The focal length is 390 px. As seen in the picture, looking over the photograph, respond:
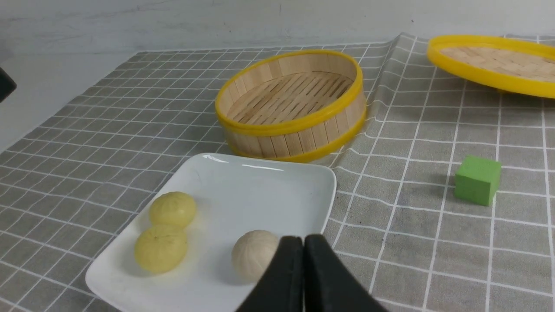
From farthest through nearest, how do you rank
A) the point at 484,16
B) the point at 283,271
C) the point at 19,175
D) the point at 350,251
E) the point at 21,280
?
the point at 19,175, the point at 484,16, the point at 21,280, the point at 350,251, the point at 283,271

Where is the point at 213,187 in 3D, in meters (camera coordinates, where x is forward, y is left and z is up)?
(0.538, 0.098, -0.034)

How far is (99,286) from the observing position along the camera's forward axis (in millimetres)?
439

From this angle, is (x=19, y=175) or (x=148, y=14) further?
(x=148, y=14)

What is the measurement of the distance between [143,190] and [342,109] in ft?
1.06

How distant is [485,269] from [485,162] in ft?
0.38

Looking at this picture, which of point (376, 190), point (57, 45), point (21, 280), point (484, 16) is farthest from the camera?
point (57, 45)

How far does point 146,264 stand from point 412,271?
0.28 metres

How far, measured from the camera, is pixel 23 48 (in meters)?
1.36

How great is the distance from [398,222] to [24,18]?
1357 mm

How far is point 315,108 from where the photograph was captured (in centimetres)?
59.0

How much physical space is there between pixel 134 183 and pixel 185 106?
214 millimetres

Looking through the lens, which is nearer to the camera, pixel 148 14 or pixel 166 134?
pixel 166 134

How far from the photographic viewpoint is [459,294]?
1.144 feet

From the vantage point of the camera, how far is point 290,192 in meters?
0.49

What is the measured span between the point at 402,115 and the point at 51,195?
586 millimetres

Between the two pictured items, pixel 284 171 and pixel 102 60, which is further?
pixel 102 60

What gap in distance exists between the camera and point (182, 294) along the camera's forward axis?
0.42 metres

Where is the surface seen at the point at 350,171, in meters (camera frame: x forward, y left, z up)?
(0.500, -0.082, -0.011)

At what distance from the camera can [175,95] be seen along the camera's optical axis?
32.69 inches

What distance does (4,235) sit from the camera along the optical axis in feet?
2.02

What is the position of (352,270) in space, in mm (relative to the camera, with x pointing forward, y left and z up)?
(395, -67, -108)

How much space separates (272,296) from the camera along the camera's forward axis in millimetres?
82
